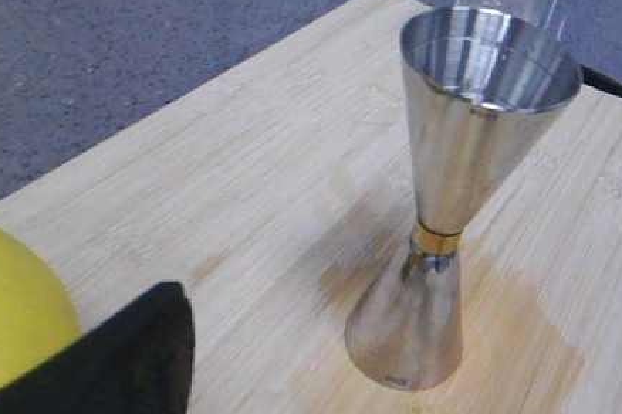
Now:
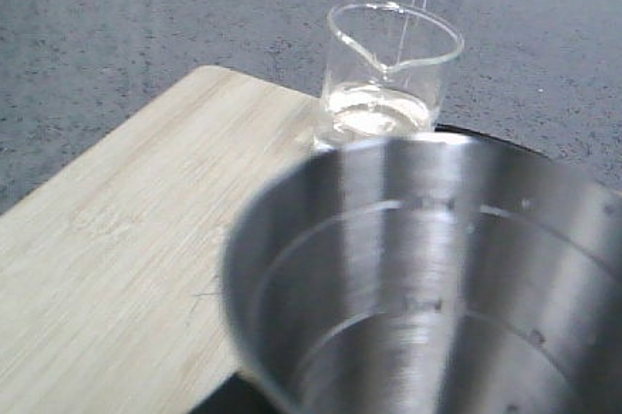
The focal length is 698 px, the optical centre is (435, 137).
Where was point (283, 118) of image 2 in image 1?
hidden
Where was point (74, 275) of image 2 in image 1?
[288, 96]
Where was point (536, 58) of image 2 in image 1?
out of view
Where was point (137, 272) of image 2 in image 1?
[322, 102]
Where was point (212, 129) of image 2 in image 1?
[377, 28]
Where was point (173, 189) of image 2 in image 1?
[349, 60]
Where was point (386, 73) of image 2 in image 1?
out of view
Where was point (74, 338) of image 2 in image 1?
[286, 127]
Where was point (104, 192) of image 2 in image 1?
[307, 55]
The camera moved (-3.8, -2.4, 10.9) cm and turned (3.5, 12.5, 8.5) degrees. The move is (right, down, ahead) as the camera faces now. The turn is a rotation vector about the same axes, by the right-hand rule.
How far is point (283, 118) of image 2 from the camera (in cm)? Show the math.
Match in image 1: hidden, so can't triangulate
Estimated depth ≈ 29.9 cm
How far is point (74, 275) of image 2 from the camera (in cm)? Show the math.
Match in image 1: (288, 96)
Lens distortion: small
With the camera's turn undone = (288, 96) rotated by (-3.5, -12.5, -8.5) degrees = (118, 173)
Shift in y = 173 - 275 = -102 px
Pixels from centre = 173 - 137 = 36 px
Depth = (focal length * move down - pixels from centre * move ahead) / shift = (698 * (-2.4) - 36 * 10.9) / (-102) = (-1675.2 - 392.4) / (-102) = -2067.6 / (-102) = 20.3 cm
